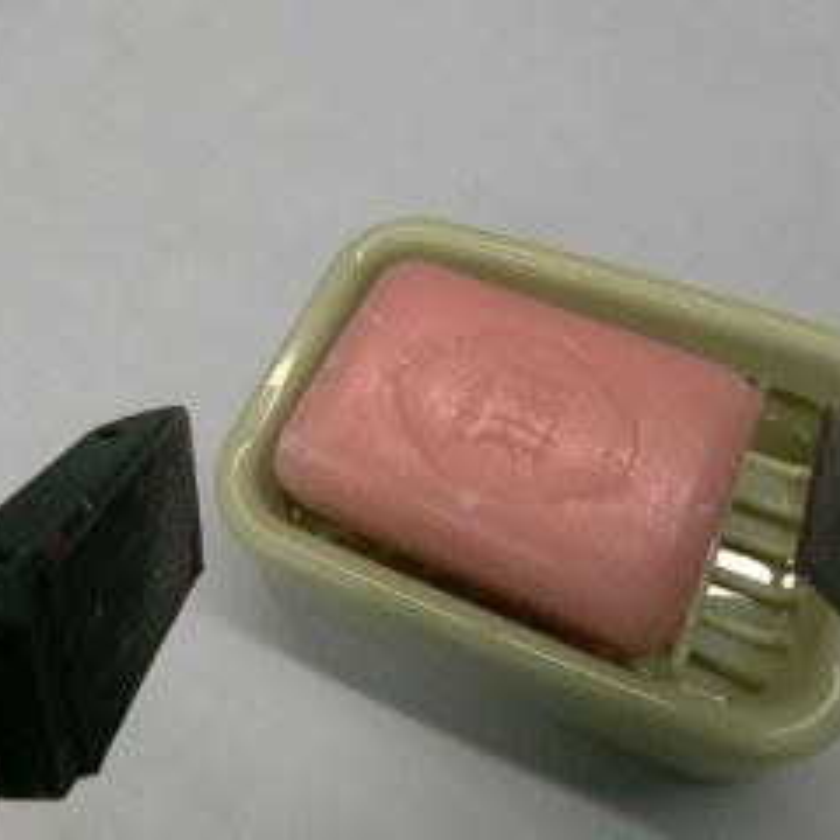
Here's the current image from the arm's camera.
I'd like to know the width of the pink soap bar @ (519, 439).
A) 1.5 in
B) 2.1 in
B
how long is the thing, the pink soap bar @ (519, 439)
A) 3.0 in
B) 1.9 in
A
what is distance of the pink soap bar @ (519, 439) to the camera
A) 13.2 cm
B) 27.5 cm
A
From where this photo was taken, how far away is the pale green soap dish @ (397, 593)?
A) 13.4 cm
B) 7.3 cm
A
